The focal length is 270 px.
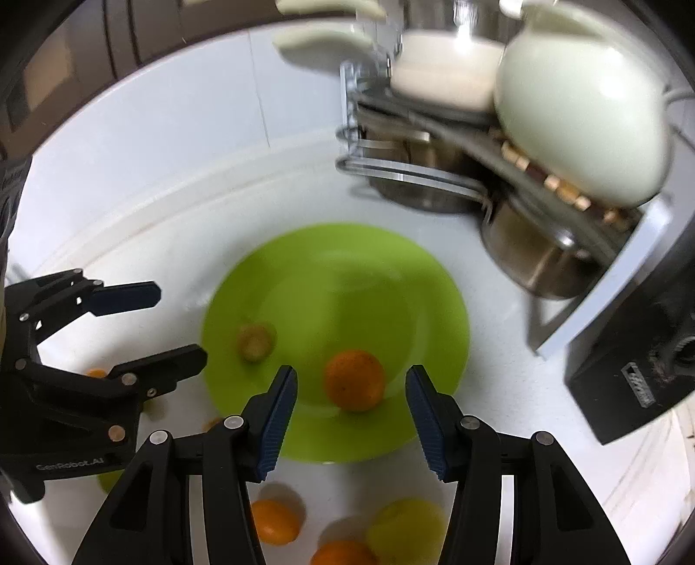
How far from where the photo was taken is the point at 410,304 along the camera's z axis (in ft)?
0.743

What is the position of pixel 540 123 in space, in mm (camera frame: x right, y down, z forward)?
(117, -108, 107)

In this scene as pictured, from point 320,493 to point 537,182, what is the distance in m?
0.253

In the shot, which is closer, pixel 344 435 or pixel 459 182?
pixel 344 435

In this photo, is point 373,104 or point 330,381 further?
point 373,104

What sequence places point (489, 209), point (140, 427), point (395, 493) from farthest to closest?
1. point (489, 209)
2. point (140, 427)
3. point (395, 493)

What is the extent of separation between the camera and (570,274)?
0.193 meters

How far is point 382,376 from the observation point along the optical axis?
16.3 centimetres

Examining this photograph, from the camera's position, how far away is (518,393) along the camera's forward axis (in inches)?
6.99

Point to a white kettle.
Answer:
(578, 113)

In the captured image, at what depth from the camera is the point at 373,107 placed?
0.255 meters

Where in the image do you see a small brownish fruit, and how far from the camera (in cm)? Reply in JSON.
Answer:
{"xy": [255, 342], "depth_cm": 18.9}

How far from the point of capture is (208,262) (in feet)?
0.915

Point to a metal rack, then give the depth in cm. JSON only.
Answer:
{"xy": [435, 131], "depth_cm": 19.6}

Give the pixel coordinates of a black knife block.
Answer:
(639,361)

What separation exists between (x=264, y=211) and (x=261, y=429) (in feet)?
1.025

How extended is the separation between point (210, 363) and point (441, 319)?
18.7cm

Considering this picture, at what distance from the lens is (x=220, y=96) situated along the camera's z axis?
26.0cm

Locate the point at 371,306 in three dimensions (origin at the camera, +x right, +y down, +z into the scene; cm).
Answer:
(1.7, 0.7, 22.9)

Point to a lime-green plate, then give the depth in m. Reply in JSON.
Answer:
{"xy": [339, 270], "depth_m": 0.255}

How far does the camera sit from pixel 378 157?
0.272 meters

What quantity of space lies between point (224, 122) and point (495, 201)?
37.1 cm
